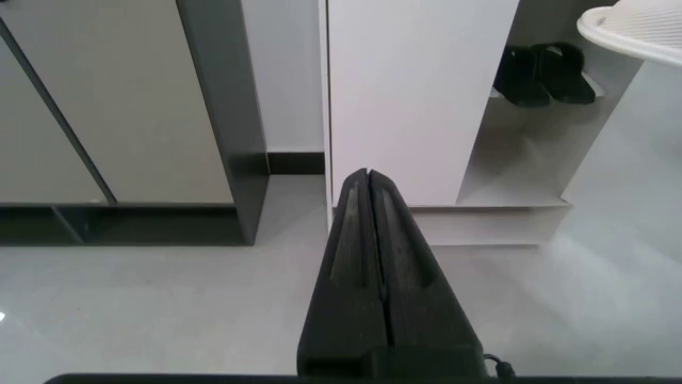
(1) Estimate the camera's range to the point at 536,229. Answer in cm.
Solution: 79.5 centimeters
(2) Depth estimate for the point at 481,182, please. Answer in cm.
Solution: 78.3 centimeters
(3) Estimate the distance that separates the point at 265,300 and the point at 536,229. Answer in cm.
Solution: 63.2 centimeters
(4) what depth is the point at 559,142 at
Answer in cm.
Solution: 75.9 centimeters
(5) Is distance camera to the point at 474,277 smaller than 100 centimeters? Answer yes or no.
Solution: yes
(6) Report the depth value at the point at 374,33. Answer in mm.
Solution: 506 millimeters
